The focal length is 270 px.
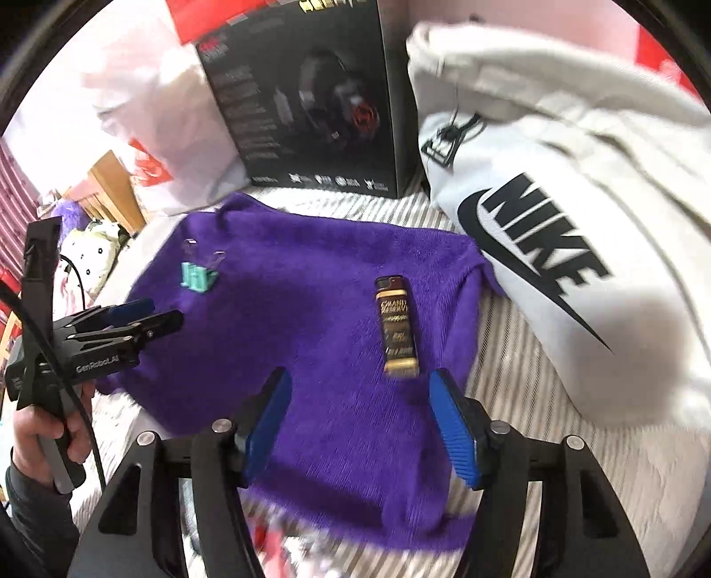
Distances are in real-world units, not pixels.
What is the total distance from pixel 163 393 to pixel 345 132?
0.294 meters

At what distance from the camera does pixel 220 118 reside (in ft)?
0.805

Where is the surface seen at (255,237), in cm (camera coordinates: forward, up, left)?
(25.4, 6.4, 10.6)

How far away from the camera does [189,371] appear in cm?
20.7

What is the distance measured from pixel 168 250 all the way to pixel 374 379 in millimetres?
278

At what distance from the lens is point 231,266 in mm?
266

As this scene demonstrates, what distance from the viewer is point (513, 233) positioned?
14.7cm

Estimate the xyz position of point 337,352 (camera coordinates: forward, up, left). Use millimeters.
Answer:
(203, -38, 18)

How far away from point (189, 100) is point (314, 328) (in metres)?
0.302

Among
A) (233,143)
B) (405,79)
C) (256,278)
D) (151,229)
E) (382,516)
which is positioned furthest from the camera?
(151,229)

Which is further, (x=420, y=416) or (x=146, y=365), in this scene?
(x=146, y=365)

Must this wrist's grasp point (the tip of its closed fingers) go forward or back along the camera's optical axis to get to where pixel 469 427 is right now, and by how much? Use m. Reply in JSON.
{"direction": "back", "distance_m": 0.058}

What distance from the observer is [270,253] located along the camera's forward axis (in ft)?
0.833

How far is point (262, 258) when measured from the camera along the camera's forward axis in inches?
10.05

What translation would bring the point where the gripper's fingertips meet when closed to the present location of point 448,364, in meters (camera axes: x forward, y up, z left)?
(0.039, -0.004, -0.055)

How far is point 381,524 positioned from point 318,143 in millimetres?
317

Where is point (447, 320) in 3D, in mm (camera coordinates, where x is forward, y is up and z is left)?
(187, -13, -61)

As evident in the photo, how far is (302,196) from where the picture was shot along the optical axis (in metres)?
0.320

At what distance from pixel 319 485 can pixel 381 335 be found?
118mm

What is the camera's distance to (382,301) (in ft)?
0.695

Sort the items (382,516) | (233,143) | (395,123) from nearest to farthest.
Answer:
(382,516), (395,123), (233,143)

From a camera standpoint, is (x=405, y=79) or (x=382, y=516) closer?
(x=382, y=516)

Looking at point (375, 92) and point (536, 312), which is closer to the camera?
point (536, 312)

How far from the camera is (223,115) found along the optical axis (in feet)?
0.744

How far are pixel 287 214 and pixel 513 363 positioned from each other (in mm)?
238

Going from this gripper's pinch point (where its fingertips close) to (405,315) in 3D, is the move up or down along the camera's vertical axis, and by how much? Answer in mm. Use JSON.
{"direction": "up", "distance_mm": 26}

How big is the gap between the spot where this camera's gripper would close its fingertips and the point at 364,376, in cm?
6.3
